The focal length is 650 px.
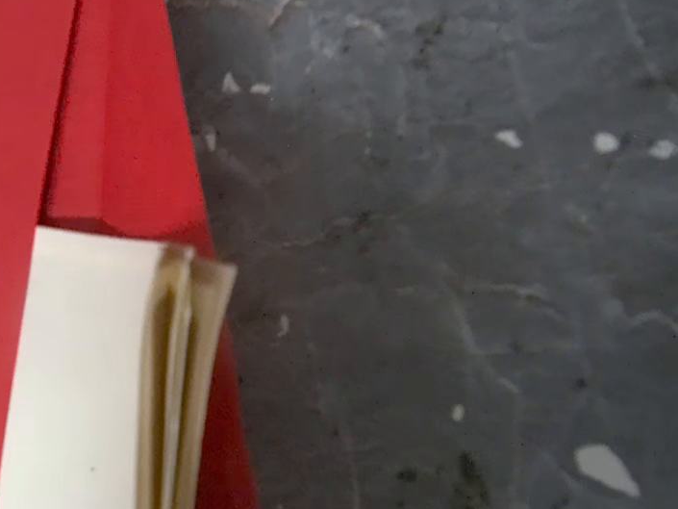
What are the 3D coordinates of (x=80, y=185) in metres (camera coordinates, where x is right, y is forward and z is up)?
(-0.050, 0.119, 0.013)

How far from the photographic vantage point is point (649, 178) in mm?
118

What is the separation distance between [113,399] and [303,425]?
3.4 cm

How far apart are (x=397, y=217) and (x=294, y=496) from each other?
0.048 m

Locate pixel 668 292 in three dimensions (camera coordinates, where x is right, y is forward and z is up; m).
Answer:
(0.046, 0.115, -0.006)

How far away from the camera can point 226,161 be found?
0.121 m

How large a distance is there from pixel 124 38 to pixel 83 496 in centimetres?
8.2

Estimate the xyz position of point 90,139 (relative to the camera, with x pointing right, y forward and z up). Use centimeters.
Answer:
(-4.8, 12.0, 2.1)

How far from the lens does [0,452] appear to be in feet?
0.363

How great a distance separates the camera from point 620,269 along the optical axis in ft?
0.380

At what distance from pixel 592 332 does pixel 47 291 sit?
92 millimetres

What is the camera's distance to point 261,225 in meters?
0.119

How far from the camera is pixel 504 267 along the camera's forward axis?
4.58 inches

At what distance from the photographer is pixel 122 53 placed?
123 millimetres

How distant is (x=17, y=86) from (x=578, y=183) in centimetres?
10.3

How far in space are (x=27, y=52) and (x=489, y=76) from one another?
8.6 centimetres

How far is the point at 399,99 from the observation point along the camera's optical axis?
0.399 feet

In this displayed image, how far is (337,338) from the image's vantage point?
0.378 ft
